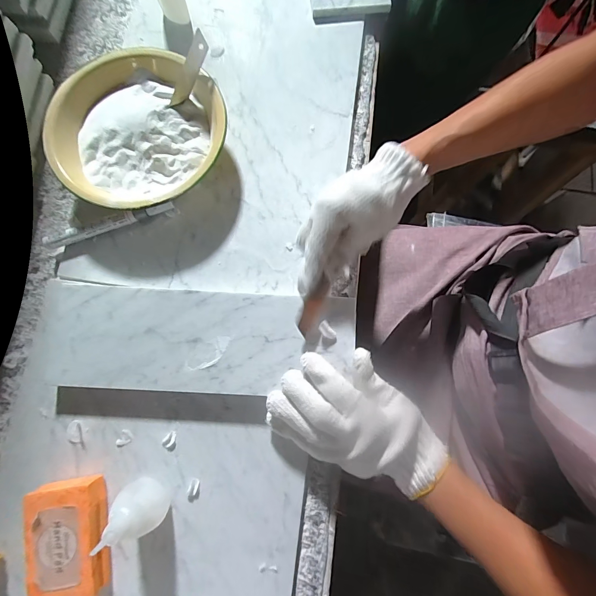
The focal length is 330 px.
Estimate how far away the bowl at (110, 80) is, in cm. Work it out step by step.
Opposite edges: (42, 128), (227, 128)
Actual span ≈ 20.8 cm
Apparent span = 227 - 42 = 185 px
Distance from the camera = focal length · actual span / apparent span = 330 · 20.8 / 185 = 37.1 cm
